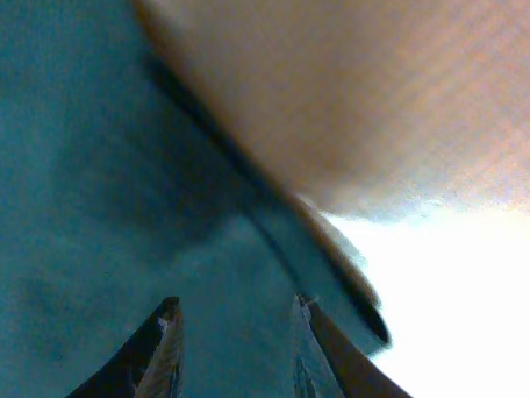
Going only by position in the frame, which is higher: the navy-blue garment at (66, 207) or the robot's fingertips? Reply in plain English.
In the frame, the navy-blue garment at (66, 207) appears higher than the robot's fingertips.
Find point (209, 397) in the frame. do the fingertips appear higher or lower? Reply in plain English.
In the frame, the fingertips appear higher than point (209, 397).
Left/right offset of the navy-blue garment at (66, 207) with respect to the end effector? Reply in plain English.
The lateral shift required before the jaws line up with the navy-blue garment is 0.073 m left.
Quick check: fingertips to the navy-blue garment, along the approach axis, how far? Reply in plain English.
The approach-axis offset between the TCP and the navy-blue garment is 0.072 m.
